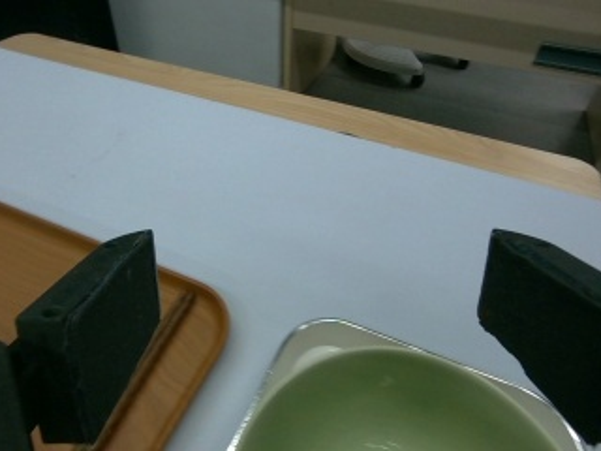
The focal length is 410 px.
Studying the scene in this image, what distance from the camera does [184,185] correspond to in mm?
337

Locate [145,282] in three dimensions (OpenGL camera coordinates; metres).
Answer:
(-0.033, -0.012, -0.086)

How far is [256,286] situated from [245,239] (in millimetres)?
43

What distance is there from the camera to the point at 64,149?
36.6 centimetres

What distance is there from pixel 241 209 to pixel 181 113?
0.164 meters

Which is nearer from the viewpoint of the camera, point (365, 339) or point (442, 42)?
point (365, 339)

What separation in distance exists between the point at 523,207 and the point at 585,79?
111.2cm

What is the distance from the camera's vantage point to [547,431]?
0.202 metres

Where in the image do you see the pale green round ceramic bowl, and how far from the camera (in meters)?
[385,403], 0.178 meters

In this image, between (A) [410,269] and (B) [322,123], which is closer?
(A) [410,269]

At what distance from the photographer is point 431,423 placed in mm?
175

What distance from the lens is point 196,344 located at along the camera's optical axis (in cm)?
23.2

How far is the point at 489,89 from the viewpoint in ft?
5.931

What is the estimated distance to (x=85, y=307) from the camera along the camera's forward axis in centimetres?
6.3

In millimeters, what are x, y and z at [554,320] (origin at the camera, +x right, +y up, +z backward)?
(46, -17, -76)

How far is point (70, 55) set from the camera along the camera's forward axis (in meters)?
0.546

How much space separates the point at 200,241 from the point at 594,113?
1.828 m
